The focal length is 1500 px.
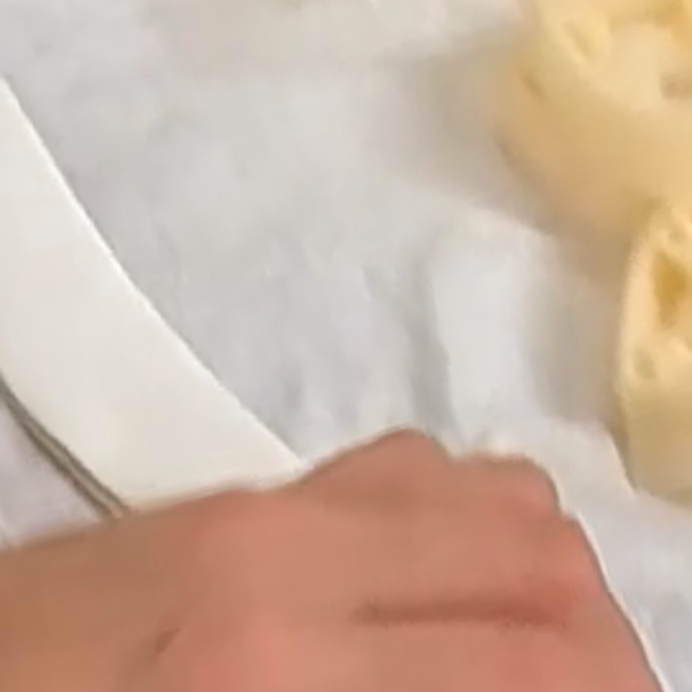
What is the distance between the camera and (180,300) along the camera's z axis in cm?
32.8

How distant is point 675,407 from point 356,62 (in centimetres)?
11.4

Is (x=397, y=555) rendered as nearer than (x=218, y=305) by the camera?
Yes

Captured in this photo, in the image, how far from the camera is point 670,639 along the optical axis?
0.960 ft

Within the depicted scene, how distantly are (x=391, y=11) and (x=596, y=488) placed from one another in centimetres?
12.7

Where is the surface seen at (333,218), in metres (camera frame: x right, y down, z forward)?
(-0.003, -0.029, 0.335)

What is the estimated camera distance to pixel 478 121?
1.138 feet

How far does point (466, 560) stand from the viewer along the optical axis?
0.701 feet

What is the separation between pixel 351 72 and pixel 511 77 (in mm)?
38

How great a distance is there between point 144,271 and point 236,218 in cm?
2.4

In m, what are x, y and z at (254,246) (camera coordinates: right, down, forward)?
(-0.020, -0.022, 0.332)

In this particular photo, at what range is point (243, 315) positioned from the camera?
1.072 feet

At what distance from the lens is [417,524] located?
0.218 meters

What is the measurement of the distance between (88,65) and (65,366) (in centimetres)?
8.3

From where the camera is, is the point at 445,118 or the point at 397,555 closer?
the point at 397,555

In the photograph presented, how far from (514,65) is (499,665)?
0.181 meters

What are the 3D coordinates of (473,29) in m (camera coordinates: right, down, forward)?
(0.030, -0.075, 0.354)

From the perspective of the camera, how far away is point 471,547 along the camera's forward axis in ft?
0.706

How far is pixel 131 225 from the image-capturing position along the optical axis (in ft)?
1.094

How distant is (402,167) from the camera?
341 millimetres
